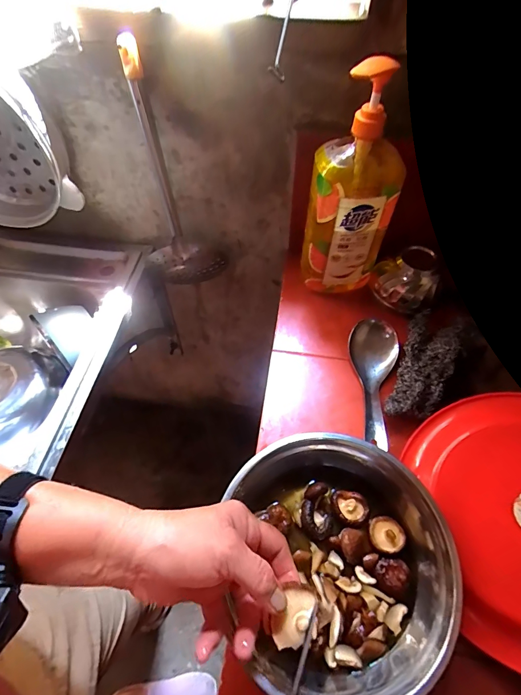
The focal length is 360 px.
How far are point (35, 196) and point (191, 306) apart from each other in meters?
0.35

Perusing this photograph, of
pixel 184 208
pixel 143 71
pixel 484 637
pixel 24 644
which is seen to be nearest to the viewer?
pixel 484 637

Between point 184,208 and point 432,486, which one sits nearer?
point 432,486

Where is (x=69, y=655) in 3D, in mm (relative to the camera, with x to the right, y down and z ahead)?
(-227, 366, 431)

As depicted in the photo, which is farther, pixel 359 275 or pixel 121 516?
pixel 359 275

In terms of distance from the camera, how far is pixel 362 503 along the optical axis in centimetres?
39.0

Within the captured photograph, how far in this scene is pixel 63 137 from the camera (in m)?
0.53

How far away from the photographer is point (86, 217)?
65.6 centimetres

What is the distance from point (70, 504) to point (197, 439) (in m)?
1.07

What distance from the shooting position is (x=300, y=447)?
0.40 m

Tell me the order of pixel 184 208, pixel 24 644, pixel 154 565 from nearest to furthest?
1. pixel 154 565
2. pixel 24 644
3. pixel 184 208

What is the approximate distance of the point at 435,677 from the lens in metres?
0.28

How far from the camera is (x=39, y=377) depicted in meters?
0.64

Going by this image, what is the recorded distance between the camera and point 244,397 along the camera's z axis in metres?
1.15

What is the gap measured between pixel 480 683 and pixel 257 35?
0.72 meters

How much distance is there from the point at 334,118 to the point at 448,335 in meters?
0.33

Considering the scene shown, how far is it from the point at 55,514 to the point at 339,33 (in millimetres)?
531

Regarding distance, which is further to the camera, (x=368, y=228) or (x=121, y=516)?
(x=368, y=228)

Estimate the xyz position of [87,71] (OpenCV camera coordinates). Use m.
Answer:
(-0.224, -0.358, 0.469)

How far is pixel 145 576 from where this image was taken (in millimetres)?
249

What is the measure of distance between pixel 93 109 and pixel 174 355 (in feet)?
2.03

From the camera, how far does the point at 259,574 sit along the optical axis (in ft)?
0.85

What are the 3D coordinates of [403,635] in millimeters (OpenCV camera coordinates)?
(130, 262, 330)
